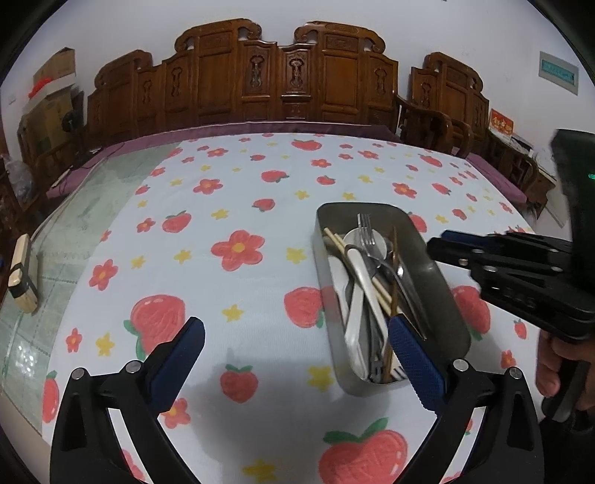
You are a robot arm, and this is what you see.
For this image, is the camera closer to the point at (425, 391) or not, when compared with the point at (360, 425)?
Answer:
yes
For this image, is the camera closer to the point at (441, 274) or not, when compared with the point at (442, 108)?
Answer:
yes
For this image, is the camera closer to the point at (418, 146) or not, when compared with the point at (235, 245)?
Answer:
no
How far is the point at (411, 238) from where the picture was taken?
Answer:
10.2 inches
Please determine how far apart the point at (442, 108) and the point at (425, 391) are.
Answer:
65.2 inches
